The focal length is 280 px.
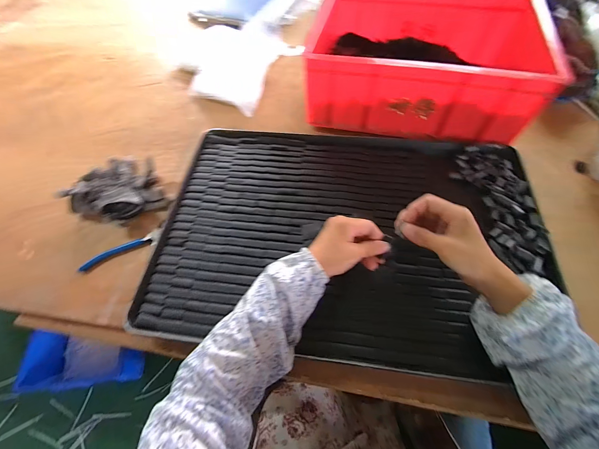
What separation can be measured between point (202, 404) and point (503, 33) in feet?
2.658

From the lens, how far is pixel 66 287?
0.436 metres

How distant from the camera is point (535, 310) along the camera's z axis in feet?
0.964

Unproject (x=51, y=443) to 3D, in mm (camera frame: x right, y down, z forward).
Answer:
(-825, 729, 921)

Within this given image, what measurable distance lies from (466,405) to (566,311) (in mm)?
167

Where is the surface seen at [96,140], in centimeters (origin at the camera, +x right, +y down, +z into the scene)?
(-45.7, -18.8, 62.4)

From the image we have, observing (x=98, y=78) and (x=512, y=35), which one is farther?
(x=98, y=78)

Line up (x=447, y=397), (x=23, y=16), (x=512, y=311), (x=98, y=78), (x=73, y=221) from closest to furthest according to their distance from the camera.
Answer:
(x=512, y=311) → (x=447, y=397) → (x=73, y=221) → (x=98, y=78) → (x=23, y=16)

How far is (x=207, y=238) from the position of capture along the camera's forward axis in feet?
1.477

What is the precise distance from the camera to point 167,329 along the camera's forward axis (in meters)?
0.381

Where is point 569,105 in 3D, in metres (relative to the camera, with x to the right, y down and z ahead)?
(0.525, -0.231, 0.541)

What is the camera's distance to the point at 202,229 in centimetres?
45.9

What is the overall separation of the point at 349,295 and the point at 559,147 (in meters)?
0.533

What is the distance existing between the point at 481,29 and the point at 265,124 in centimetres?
50.0

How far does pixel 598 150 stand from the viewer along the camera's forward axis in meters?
0.504

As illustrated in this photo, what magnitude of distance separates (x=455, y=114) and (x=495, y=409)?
450 millimetres

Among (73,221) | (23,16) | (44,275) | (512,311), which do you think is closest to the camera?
(512,311)

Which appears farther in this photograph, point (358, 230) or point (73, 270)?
point (73, 270)

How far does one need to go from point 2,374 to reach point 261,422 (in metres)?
1.350

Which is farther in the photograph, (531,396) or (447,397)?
(447,397)

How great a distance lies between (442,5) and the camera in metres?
0.609

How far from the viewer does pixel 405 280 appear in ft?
1.322

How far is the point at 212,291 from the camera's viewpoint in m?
0.406
